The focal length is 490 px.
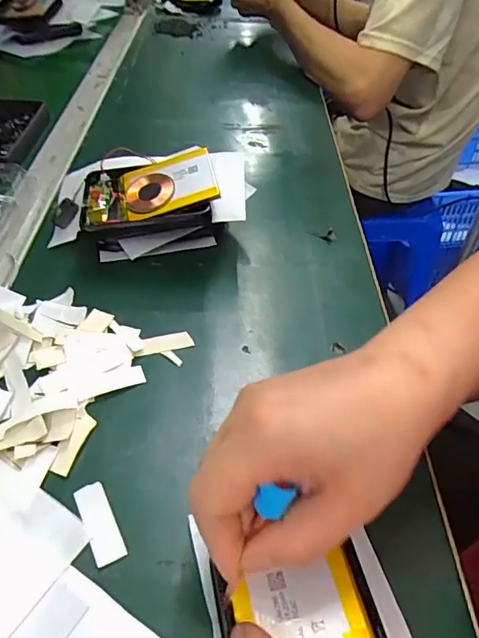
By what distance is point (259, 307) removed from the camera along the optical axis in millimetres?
388

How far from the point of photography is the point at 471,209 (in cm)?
128.1

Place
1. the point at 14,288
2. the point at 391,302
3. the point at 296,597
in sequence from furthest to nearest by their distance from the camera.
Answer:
the point at 391,302 > the point at 14,288 > the point at 296,597

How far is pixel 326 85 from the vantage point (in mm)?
703

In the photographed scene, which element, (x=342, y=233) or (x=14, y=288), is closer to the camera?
(x=14, y=288)

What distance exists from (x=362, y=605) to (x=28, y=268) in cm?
34.3

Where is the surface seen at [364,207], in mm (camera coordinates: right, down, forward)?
(255, -227, 1008)

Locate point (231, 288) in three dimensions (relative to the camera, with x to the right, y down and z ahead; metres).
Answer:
(-0.006, -0.026, 0.408)

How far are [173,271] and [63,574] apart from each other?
0.241 meters

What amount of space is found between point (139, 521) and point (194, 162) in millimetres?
281

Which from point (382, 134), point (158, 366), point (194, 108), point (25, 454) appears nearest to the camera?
point (25, 454)

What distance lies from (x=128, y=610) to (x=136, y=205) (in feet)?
0.934

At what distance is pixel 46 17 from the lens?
2.653 ft

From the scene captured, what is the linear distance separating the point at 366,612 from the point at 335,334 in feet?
0.616

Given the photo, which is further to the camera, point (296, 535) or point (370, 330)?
point (370, 330)

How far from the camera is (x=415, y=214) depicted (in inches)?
41.07

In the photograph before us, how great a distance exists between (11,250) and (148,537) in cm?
28.5

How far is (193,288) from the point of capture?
0.405 meters

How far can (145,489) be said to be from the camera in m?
0.278

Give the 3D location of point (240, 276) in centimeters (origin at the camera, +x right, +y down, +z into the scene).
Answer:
(0.1, -3.6, 41.9)

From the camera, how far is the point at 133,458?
0.293 meters

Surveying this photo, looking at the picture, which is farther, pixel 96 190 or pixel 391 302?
pixel 391 302

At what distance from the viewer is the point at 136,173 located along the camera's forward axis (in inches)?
16.57
